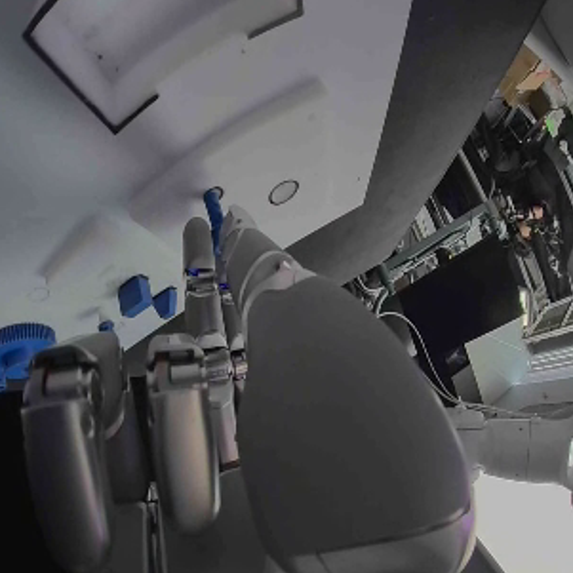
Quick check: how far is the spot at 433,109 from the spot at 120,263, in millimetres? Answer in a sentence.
The real-world distance between the spot at 433,109 and the spot at 120,263 is approximately 256 mm.
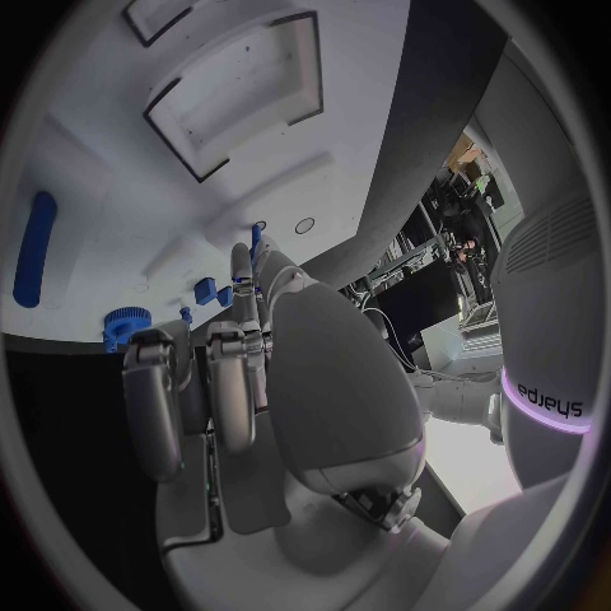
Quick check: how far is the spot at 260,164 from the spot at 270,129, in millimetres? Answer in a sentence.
The real-world distance between the spot at 260,164 and the spot at 270,129 is approximately 34 mm.
